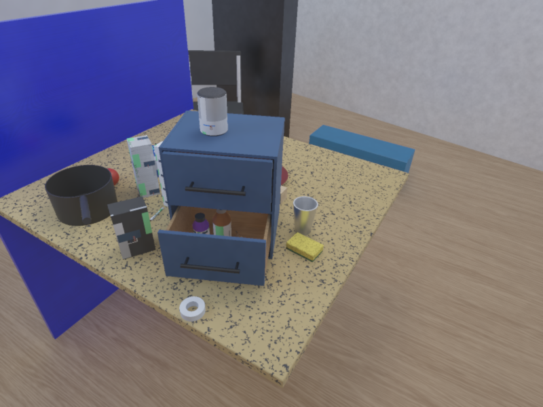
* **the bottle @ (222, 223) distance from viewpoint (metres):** 1.08
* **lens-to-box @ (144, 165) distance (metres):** 1.27
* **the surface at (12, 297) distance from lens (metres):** 1.92
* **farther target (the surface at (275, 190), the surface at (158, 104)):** surface at (158, 104)
